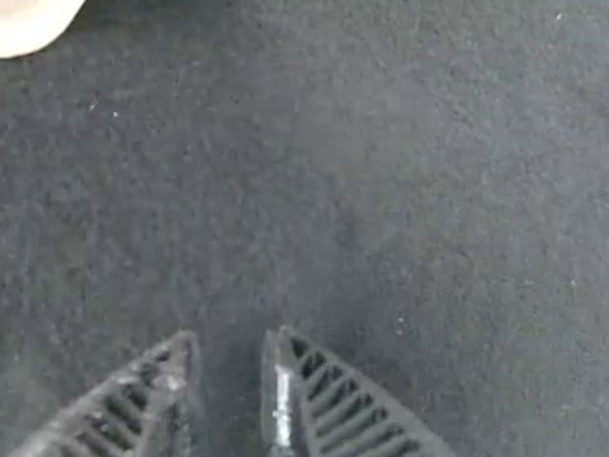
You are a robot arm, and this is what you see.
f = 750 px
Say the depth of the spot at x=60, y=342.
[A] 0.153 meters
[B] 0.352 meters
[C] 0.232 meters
[A] 0.153 meters
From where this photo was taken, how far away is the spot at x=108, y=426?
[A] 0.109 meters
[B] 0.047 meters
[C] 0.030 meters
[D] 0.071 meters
[A] 0.109 meters
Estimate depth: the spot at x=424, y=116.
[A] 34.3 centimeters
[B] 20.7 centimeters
[B] 20.7 centimeters
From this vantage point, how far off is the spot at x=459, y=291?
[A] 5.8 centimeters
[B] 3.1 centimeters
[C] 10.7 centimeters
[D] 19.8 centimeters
[D] 19.8 centimeters
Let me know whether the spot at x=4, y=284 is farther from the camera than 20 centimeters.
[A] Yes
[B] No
[B] No
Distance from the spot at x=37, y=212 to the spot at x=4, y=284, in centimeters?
1.7 centimeters
